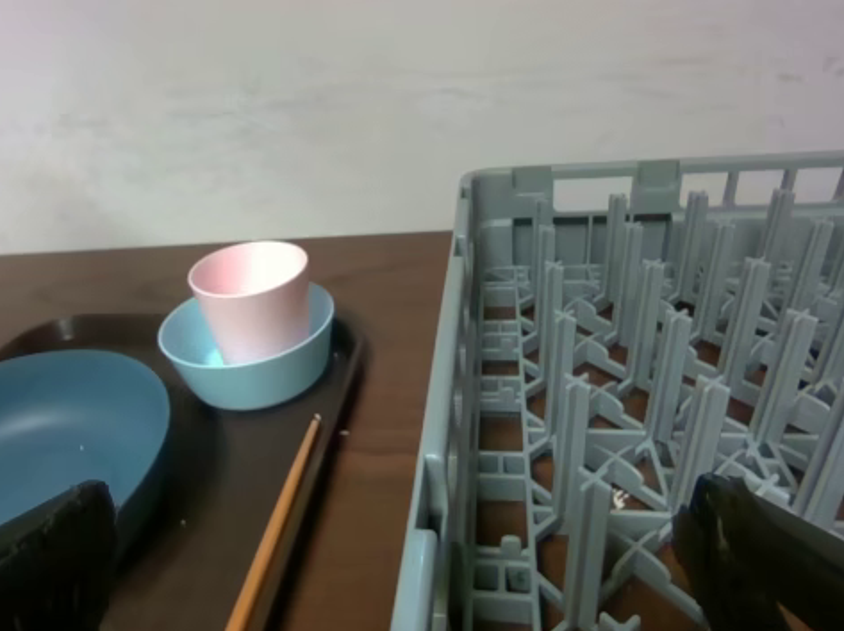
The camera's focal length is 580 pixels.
**Question:** tool tip to the light blue bowl located at x=257, y=384, distance please
a) 0.450 meters
b) 0.280 meters
**Answer:** b)

**Question:** The pink cup: still ahead of the fingertips after they advance 0.5 meters in the direction they face?
a) Yes
b) No
**Answer:** b)

**Question:** What's the remaining forward stroke to the blue dish located at x=47, y=421?
a) 0.242 meters
b) 0.525 meters
**Answer:** a)

**Question:** Should the hand be moved left or right to match up with the pink cup?
a) right
b) left
**Answer:** b)

**Question:** The blue dish located at x=47, y=421, relative to the gripper: left side or right side?
a) right
b) left
**Answer:** b)

